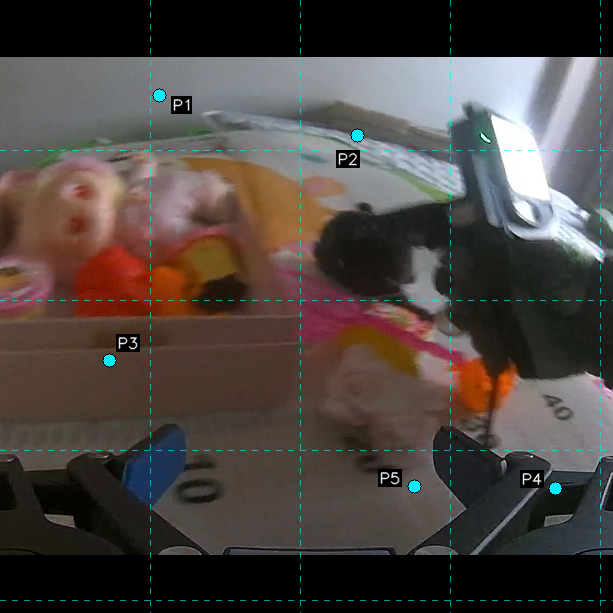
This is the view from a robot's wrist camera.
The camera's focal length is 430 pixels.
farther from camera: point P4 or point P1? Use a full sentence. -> Between point P4 and point P1, the more distant from the lens is point P1.
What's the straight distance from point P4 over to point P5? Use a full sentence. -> Measured point to point, point P4 and point P5 are 0.16 m apart.
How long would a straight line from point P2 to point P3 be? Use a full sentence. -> As the crow flies, point P2 to point P3 is 1.04 m.
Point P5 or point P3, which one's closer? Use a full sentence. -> For point P3 versus point P5, closer to the camera is point P3.
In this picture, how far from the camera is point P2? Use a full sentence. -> By my estimate, point P2 is 1.08 m from the camera.
